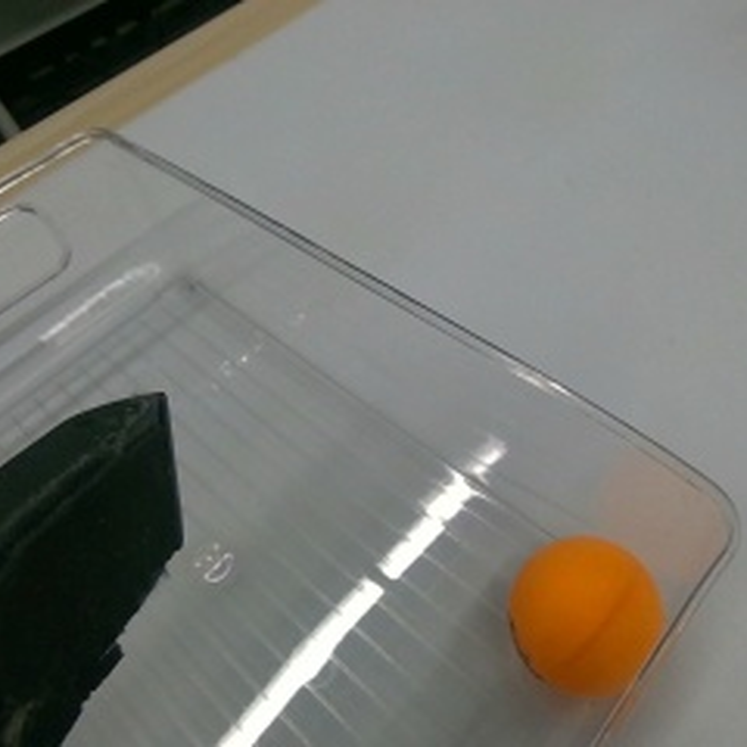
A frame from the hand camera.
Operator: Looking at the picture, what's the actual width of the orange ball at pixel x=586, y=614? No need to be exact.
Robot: Around 36 millimetres, I'd say.
